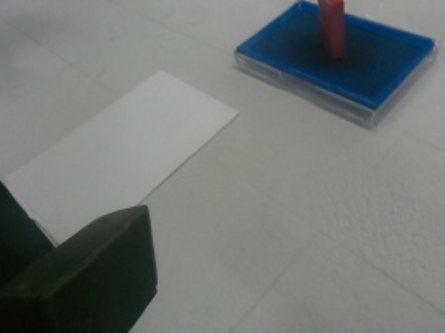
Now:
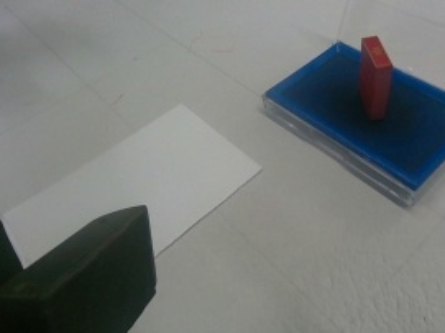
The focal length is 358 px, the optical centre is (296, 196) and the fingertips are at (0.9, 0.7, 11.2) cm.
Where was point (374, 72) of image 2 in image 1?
[328, 9]
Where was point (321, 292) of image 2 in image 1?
[299, 203]
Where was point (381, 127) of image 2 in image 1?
[343, 64]
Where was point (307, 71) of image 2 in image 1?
[274, 27]
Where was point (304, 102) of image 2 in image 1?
[273, 52]
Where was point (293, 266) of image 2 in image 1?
[272, 185]
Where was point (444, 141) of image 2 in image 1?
[398, 69]
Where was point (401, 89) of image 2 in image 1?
[358, 31]
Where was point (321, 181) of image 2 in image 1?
[293, 117]
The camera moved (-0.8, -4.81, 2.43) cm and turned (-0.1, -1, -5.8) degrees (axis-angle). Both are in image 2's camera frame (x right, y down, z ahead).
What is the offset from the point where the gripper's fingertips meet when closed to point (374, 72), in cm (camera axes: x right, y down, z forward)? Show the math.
Same point in image 1: (328, 9)
Lens distortion: small
Corrected for the turn = (328, 9) rotated by (0.1, 1, 5.8) degrees = (353, 12)
Parallax in y = 12 - 72 = -60 px
Pixels from centre = 12 - 196 = -184 px
Depth = (focal length × move down - pixels from centre × move ahead) / parallax = (358 × (-4.81) - (-184) × 2.43) / (-60) = (-1721.98 - (-447.12)) / (-60) = -1274.86 / (-60) = 21.2 cm
Right of the camera = (x - centre x) × depth / focal length = (374 - 296) × 21.2 / 358 = 4.6 cm
Down from the camera = (y - centre y) × depth / focal length = (72 - 196) × 21.2 / 358 = -7.3 cm
Offset = (right, down, depth) - fingertips = (4.6, -7.3, 21.2) - (0.9, 0.7, 11.2) = (3.7, -8.0, 10.0) cm
Would the fingertips close on that exact spot? no
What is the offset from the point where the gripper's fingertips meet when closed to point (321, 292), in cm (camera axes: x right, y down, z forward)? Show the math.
Same point in image 1: (299, 203)
Lens distortion: small
Corrected for the turn = (299, 203) rotated by (0.1, 1, 5.8) degrees = (305, 203)
Parallax in y = 203 - 292 = -89 px
Pixels from centre = 203 - 196 = 7 px
Depth = (focal length × move down - pixels from centre × move ahead) / parallax = (358 × (-4.81) - 7 × 2.43) / (-89) = (-1721.98 - 17.01) / (-89) = -1738.99 / (-89) = 19.5 cm
Right of the camera = (x - centre x) × depth / focal length = (321 - 296) × 19.5 / 358 = 1.4 cm
Down from the camera = (y - centre y) × depth / focal length = (292 - 196) × 19.5 / 358 = 5.2 cm
Offset = (right, down, depth) - fingertips = (1.4, 5.2, 19.5) - (0.9, 0.7, 11.2) = (0.5, 4.5, 8.3) cm
Would the fingertips close on that exact spot? no
